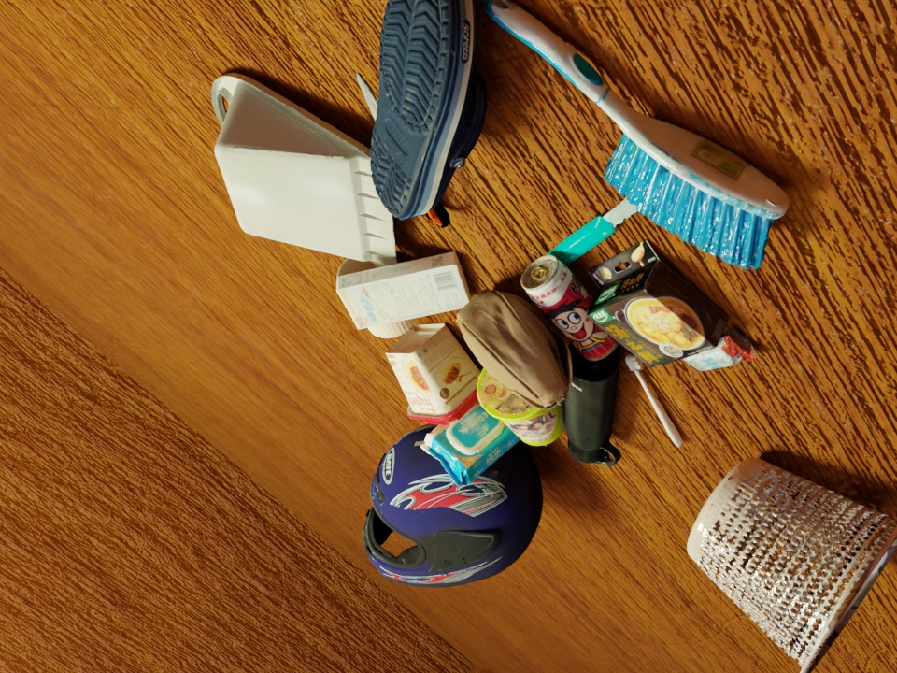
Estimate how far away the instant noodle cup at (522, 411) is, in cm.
118.6
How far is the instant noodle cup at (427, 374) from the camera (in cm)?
127.0
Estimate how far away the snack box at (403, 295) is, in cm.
110.3
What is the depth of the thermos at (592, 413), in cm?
112.6
